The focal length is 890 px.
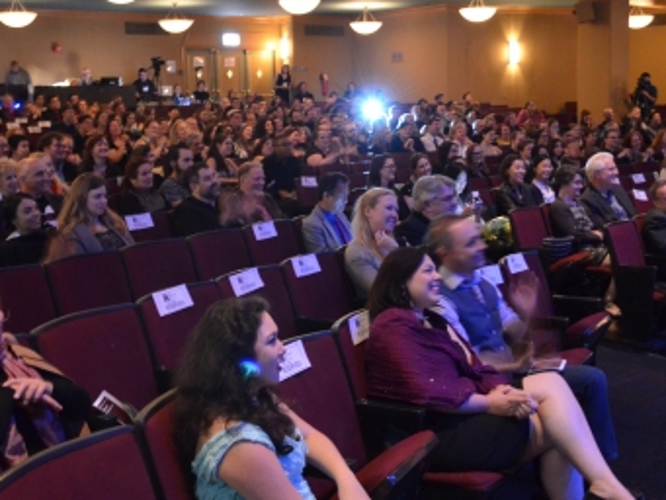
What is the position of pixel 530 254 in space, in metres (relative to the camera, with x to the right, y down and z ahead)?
(0.90, 0.02, 4.10)

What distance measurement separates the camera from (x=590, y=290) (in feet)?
17.5

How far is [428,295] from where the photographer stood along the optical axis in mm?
2768

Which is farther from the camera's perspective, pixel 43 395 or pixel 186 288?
pixel 186 288

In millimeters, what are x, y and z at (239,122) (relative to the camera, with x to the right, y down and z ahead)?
(-1093, -1490, 10333)

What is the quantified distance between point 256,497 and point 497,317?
5.43 feet

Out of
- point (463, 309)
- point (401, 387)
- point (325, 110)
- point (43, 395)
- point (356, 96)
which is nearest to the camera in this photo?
point (43, 395)

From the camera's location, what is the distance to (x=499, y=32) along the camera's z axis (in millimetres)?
18953

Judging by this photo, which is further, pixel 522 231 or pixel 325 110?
pixel 325 110

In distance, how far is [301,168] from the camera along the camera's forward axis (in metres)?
8.13

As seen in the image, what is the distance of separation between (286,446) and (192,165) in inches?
140

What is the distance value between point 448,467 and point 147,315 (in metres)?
1.12

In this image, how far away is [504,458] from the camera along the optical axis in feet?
8.57

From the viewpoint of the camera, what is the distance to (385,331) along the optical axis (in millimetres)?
2721

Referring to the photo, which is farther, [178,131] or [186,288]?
[178,131]

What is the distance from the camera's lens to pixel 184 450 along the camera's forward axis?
6.43 ft

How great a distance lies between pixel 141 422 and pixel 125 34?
56.9ft

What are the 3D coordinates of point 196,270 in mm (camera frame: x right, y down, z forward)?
(-654, 98, 4244)

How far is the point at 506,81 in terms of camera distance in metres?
19.2

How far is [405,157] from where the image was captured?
917 centimetres

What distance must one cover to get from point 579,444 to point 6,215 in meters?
2.89

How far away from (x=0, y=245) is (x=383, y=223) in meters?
1.73

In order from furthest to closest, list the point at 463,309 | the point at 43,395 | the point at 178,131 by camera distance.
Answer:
the point at 178,131
the point at 463,309
the point at 43,395
